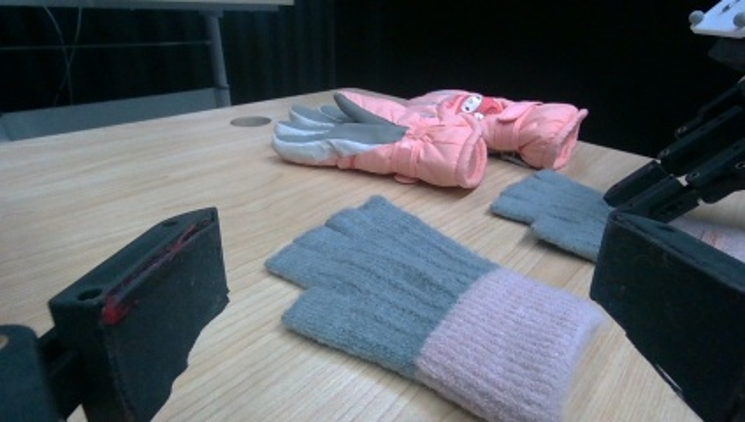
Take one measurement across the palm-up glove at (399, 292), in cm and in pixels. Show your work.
Real span: about 15.4 cm
Edges: (292, 243), (571, 372)
Span in the image = sqrt((571 - 292)^2 + (372 - 243)^2) = 307 px
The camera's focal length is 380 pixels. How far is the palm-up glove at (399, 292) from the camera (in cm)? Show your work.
Distance = focal length * real span / span in the image = 380 * 15.4 / 307 = 19.1 cm
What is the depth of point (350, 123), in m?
0.350
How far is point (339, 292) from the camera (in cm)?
18.9
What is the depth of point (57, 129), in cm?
106.4
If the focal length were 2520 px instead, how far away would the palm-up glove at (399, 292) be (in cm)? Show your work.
Distance = focal length * real span / span in the image = 2520 * 15.4 / 307 = 126.4 cm
